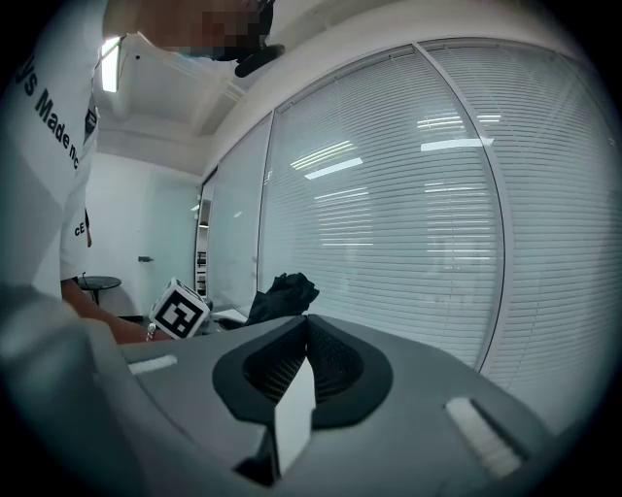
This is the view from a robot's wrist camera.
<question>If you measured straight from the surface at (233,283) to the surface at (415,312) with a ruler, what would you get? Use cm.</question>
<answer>118.6 centimetres</answer>
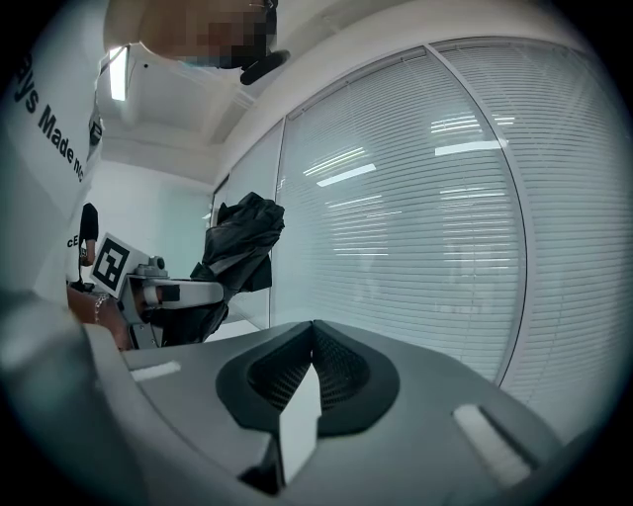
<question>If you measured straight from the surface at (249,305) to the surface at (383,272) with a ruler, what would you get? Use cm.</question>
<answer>98.5 centimetres</answer>
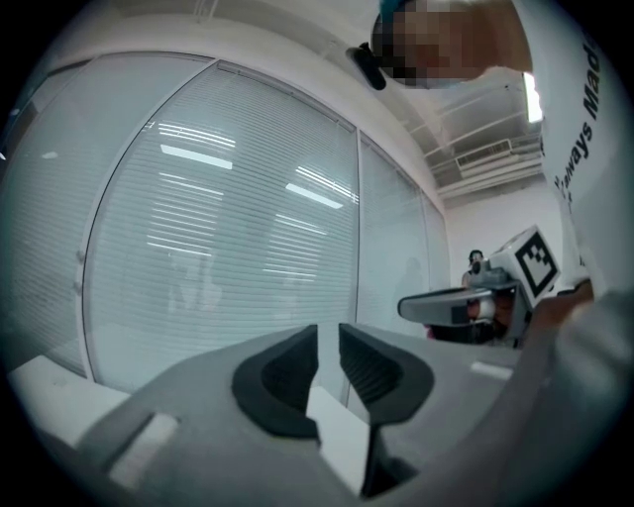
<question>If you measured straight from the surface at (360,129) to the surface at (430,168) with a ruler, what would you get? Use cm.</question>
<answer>238.4 centimetres</answer>
